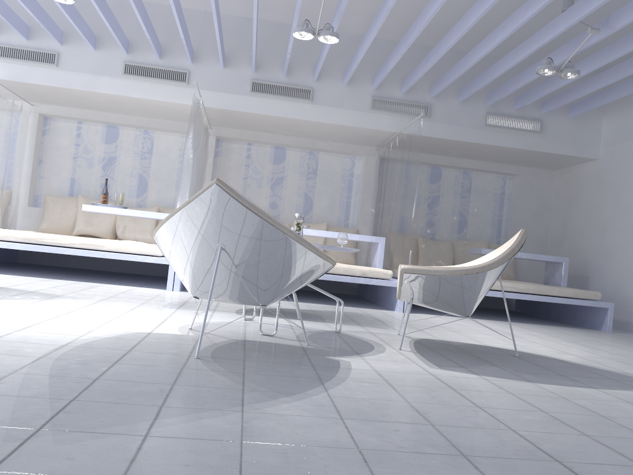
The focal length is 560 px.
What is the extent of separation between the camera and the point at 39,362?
195cm

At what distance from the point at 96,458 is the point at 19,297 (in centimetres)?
284

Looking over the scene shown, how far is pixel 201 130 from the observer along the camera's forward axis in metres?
5.93

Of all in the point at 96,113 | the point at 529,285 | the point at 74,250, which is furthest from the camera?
the point at 96,113

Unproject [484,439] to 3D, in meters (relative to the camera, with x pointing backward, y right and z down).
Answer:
(-1.58, 0.48, 0.58)

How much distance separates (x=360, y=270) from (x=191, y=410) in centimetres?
390

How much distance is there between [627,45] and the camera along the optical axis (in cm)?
470

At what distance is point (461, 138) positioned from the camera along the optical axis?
660 centimetres

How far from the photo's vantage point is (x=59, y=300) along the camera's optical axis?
3.68 metres

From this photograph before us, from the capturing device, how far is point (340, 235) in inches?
132

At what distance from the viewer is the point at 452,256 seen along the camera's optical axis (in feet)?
24.3

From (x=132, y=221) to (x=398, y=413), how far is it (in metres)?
5.78

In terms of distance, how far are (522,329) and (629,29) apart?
3286 mm

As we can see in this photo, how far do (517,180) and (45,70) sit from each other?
6111mm

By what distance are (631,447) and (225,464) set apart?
1.23 m

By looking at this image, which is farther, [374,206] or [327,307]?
[374,206]

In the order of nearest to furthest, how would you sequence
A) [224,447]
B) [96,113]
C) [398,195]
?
[224,447] < [398,195] < [96,113]

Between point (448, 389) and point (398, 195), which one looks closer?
point (448, 389)

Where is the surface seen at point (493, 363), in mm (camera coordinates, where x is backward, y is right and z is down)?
(-2938, 935, 666)

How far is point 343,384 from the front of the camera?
2.09m

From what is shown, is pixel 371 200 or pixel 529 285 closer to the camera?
pixel 529 285

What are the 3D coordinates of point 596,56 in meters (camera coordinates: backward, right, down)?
(-5.13, 2.58, -1.67)

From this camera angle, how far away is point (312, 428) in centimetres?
152
